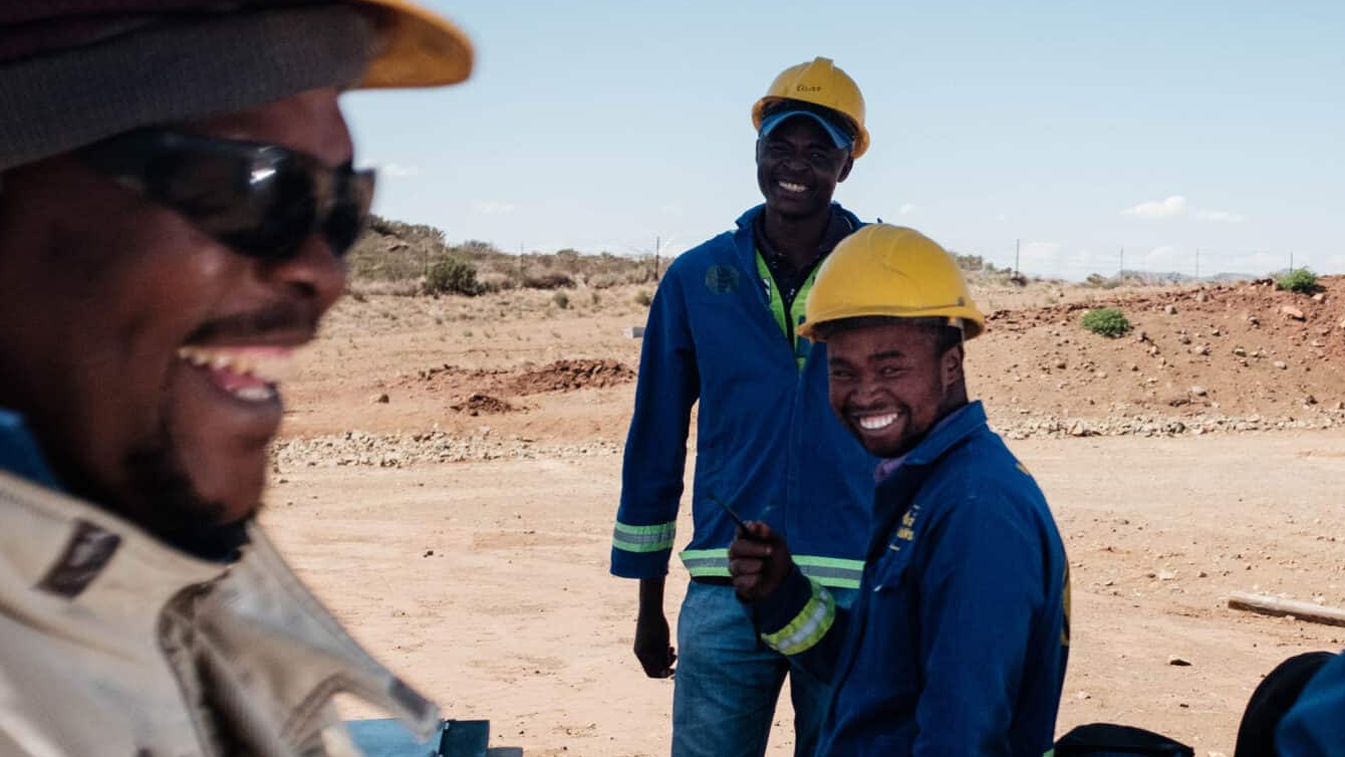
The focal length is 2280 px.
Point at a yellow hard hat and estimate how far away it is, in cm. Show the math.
Pixel: (889, 282)
Edges: (813, 280), (969, 288)
Size in pixels = sqrt((969 - 813)^2 + (288 - 280)^2) = 156 px
Real size ≈ 24.3 cm
Depth = focal length * real size / size in pixels = 2280 * 24.3 / 156 = 355.2 cm
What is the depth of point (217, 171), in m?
1.91
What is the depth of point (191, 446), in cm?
190.5
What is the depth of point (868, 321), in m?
3.52
